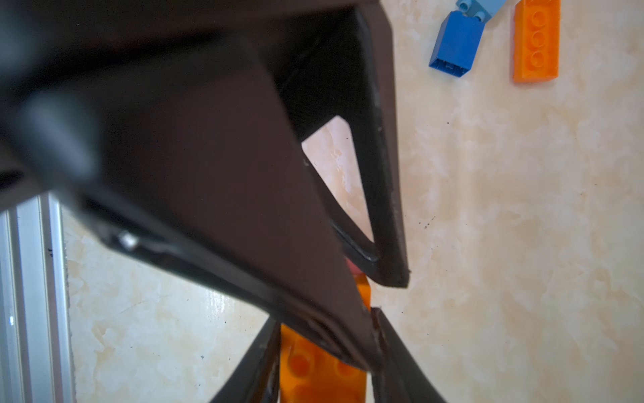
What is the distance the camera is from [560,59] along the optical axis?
0.212 metres

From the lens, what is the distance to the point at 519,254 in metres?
0.220

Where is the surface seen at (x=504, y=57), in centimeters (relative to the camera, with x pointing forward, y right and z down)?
(21.0, 16.9, -11.9)

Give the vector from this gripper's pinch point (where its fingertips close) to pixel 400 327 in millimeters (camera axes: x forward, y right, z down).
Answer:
(127, 75, 71)

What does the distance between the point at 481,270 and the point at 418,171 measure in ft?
0.363

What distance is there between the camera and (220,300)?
21.7cm

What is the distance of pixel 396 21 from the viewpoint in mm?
207

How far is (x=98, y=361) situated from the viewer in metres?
0.218

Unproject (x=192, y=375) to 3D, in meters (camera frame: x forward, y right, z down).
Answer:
(0.221, -0.129, 0.166)

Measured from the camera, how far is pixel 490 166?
0.706 feet

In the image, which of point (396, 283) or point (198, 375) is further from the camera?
point (198, 375)

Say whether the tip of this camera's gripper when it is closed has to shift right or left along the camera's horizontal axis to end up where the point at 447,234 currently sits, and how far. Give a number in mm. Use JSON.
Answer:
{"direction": "right", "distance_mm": 119}

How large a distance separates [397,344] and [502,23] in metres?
0.276

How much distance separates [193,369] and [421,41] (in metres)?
0.364

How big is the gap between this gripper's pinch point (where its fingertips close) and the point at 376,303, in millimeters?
144

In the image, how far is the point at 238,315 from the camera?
0.218 metres

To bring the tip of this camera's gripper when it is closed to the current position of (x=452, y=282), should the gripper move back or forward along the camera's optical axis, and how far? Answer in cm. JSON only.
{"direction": "forward", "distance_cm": 12.5}

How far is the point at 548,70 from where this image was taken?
199mm

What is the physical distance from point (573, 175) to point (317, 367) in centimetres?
29.0

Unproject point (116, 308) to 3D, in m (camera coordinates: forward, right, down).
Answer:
(0.216, -0.199, 0.101)

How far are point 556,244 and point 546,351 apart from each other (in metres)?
0.102

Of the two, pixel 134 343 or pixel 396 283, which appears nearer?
pixel 396 283

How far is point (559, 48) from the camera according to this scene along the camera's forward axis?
0.211 m

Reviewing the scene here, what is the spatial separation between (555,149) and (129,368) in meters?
0.456
